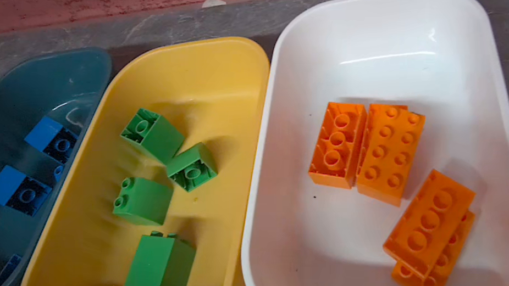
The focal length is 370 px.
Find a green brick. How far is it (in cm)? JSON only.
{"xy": [159, 271], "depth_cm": 27.0}
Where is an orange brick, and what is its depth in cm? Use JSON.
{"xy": [416, 244], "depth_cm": 24.2}
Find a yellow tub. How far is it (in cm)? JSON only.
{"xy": [199, 81], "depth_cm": 37.5}
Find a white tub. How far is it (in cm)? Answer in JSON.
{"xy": [401, 45], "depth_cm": 33.5}
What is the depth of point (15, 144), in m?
0.416
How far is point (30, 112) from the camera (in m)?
0.433
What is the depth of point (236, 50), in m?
0.336
